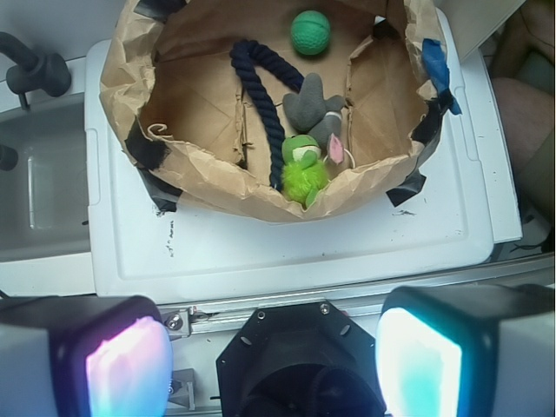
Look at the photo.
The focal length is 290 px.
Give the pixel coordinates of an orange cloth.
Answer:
The camera can't see the orange cloth from here.
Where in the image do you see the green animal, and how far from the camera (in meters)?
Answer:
x=303, y=169, 0.237 meters
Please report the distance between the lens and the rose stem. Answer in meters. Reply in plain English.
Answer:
This image doesn't seem to have a rose stem in it.
